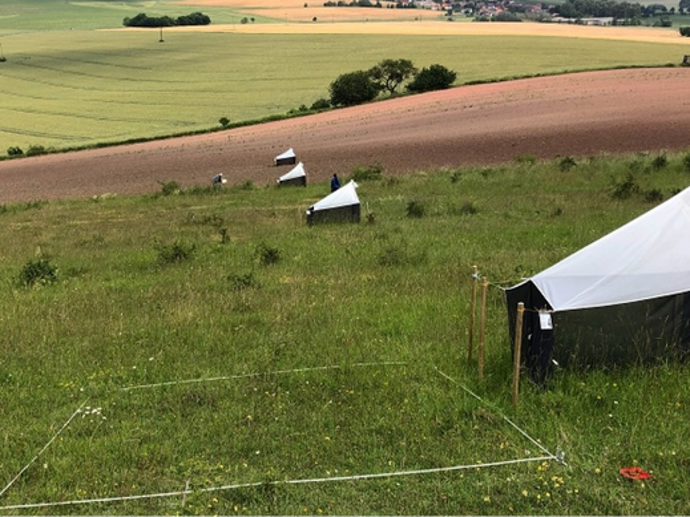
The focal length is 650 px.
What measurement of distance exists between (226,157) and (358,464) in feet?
133

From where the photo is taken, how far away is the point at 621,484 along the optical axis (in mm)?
5529

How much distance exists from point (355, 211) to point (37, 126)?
59.6 metres

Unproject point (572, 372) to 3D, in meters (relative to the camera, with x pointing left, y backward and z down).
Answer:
(-2.48, -7.20, 1.25)

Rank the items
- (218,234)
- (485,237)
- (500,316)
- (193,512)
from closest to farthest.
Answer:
1. (193,512)
2. (500,316)
3. (485,237)
4. (218,234)

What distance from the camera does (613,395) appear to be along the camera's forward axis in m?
6.88

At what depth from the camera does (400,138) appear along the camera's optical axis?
45.7 m

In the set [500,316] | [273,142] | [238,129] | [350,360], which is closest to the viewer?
[350,360]

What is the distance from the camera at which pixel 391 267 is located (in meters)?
13.3

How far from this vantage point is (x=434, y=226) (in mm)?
18233

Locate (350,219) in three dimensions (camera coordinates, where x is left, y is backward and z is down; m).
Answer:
(-0.16, -20.33, -1.20)

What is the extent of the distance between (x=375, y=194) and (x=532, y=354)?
2057 centimetres

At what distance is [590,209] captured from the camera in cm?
1921

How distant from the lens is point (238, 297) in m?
11.3

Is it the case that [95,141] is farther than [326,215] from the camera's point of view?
Yes

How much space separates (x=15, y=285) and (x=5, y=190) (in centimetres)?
3128

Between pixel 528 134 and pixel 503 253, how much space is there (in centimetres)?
3000

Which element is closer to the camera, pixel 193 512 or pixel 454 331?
pixel 193 512

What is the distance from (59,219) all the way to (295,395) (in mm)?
22773

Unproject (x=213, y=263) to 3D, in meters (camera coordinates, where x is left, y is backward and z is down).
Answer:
(3.04, -15.06, 0.12)

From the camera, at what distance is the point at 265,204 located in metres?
27.4

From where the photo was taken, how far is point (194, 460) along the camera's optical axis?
6.04 m

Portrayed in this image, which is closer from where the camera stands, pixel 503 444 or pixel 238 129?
pixel 503 444
